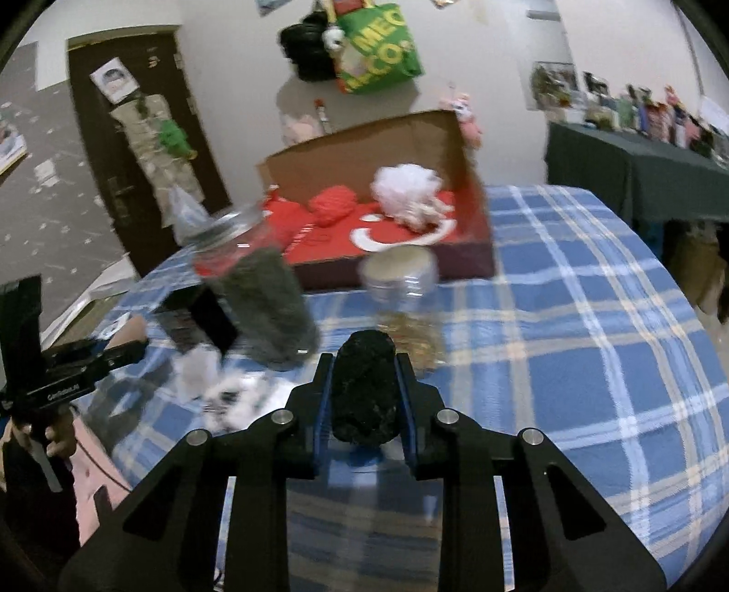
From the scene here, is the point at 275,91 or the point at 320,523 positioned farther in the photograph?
the point at 275,91

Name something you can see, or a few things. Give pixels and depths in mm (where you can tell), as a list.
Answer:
- red yarn ball (332,206): 418 mm
- small lidded jar (400,273): 143 mm
- white mesh puff (405,186)
- open cardboard box (364,135): 413 mm
- metal lid (231,226): 152 mm

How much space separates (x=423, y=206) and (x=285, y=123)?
4.315ft

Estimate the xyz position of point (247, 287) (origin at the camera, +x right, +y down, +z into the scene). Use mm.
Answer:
(-77, -5, 175)

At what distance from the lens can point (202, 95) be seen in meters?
1.184

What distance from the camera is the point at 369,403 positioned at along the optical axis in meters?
0.099

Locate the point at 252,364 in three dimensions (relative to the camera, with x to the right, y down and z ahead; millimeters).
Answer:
(-100, 61, 234)

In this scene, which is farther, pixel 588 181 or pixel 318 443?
pixel 588 181

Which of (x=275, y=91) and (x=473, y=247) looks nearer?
(x=473, y=247)

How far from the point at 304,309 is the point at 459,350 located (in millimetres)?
118

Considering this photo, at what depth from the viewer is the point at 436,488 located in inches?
4.59

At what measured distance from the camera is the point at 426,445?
0.070 meters

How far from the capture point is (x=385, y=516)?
11.1cm

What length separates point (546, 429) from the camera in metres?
0.118

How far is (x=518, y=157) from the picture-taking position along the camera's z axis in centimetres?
105.4

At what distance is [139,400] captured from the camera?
22.3 cm

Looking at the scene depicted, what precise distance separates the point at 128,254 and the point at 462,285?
137.6cm

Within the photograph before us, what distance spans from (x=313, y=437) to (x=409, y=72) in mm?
1205
